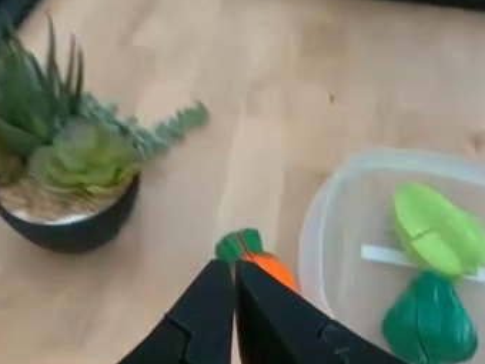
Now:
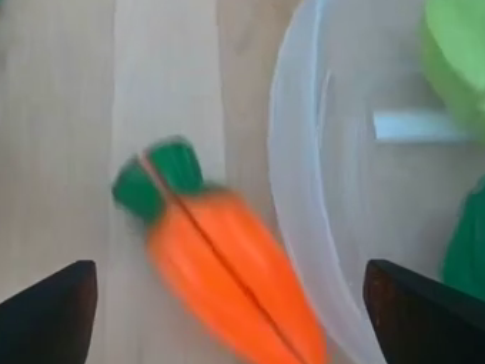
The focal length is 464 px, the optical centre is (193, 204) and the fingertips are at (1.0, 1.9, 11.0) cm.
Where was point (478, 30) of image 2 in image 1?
[414, 209]
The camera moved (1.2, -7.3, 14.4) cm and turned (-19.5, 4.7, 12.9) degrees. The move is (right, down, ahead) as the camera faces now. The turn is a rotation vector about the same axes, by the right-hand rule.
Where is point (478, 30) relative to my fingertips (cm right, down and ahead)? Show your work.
In image 1: (414, 209)
Lens distortion: small
Corrected for the turn = (414, 209) rotated by (19.5, -4.7, -12.9) degrees = (360, 1)
Parallax in x = 360 - 478 = -118 px
Pixels from centre = 360 - 193 = 167 px
Depth = (focal length * move right - pixels from centre * move ahead) / parallax = (464 * 1.2 - 167 * 14.4) / (-118) = (556.8 - 2404.8) / (-118) = -1848 / (-118) = 15.7 cm
Right of the camera = (x - centre x) * depth / focal length = (478 - 193) * 15.7 / 464 = 9.6 cm
Down from the camera = (y - centre y) * depth / focal length = (30 - 204) * 15.7 / 464 = -5.9 cm
From the fingertips = (right, down, depth) - fingertips = (9.6, -5.9, 15.7) - (1.0, 1.9, 11.0) = (8.6, -7.8, 4.7) cm
Between the fingers? no
